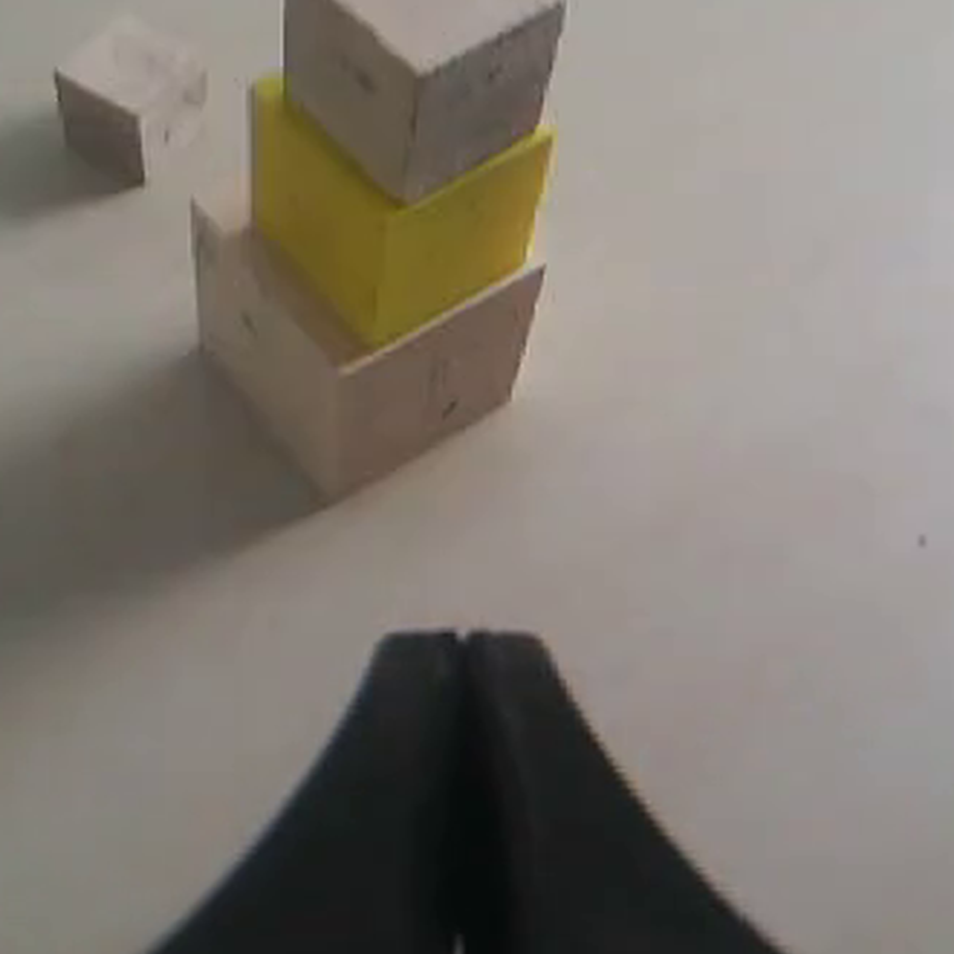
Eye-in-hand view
* **camera proximity the tiny pale wood cube located at (134, 85) vs the top cube located at (423, 36):** the top cube
* **breadth of the tiny pale wood cube located at (134, 85):** 58 millimeters
